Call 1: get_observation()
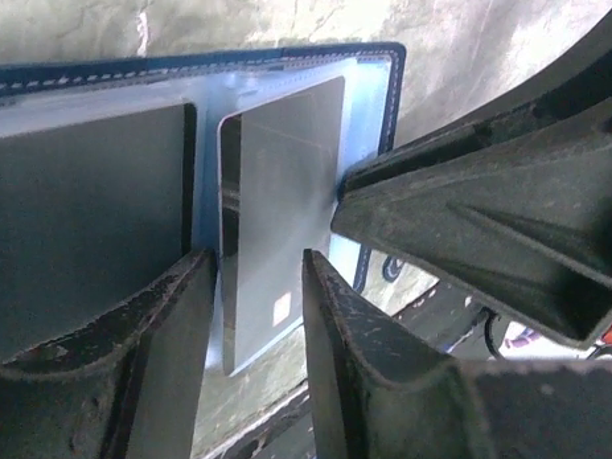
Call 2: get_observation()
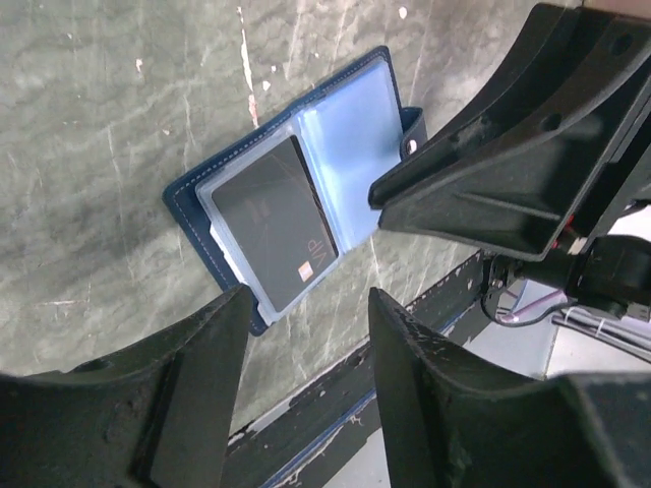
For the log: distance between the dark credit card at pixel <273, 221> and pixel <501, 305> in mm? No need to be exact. around 405 millimeters
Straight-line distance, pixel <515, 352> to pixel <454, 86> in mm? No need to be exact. around 507 millimeters
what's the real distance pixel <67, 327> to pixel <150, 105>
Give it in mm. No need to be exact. around 95 millimeters
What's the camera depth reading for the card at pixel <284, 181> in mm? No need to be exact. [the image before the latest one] around 151 millimeters
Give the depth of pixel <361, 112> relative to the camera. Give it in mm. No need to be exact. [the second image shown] around 231 millimeters
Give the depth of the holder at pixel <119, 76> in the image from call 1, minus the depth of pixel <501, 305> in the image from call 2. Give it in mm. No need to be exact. -398 millimeters
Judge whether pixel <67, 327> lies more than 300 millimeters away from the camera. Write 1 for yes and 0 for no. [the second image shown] 0
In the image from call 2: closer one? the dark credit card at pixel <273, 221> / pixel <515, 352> the dark credit card at pixel <273, 221>
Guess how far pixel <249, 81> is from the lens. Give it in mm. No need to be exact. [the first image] around 133 millimeters
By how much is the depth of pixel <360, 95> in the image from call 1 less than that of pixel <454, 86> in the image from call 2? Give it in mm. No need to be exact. 135 millimeters
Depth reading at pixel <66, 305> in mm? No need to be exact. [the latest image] around 157 millimeters
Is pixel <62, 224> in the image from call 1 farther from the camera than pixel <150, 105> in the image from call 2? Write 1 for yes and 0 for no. 0
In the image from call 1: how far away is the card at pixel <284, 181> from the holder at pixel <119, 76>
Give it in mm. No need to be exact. around 57 millimeters
